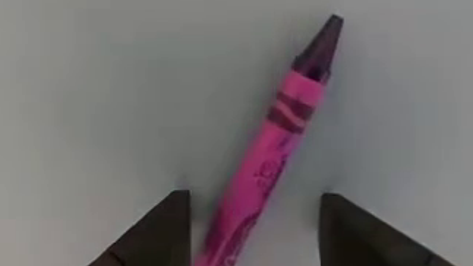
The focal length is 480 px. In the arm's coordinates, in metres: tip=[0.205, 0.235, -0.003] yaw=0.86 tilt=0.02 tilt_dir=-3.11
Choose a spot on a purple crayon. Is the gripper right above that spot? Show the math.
Purple crayon: at (264, 167)
Spot straight below the gripper: (255, 214)
Offset right in the picture ~ 0.002 m
Offset up in the picture ~ 0.013 m
Picture right, in the arm's axes = (cos(yaw), sin(yaw)) = (cos(0.86), sin(0.86)) = (0.652, 0.758)
Picture up, in the arm's axes = (-sin(yaw), cos(yaw)) = (-0.758, 0.652)
Move = offset right * picture right + offset up * picture up = 0.002 * (0.652, 0.758) + 0.013 * (-0.758, 0.652) = (-0.009, 0.010) m
New position = tip + move = (0.205, 0.235) + (-0.009, 0.010) = (0.196, 0.245) m
Distance to move = sqrt((-0.009)**2 + 0.010**2) = 0.013 m
Lined up (within 0.02 m)? 0.013 < 0.02, so yes
